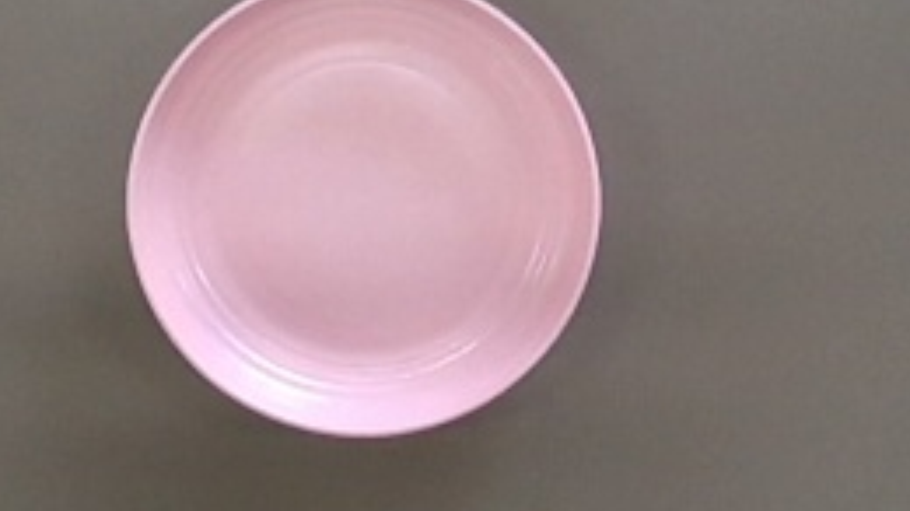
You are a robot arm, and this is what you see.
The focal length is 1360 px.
Question: Looking at the picture, what's the actual width of the pink plate? [centimetres]
Answer: 19.6cm

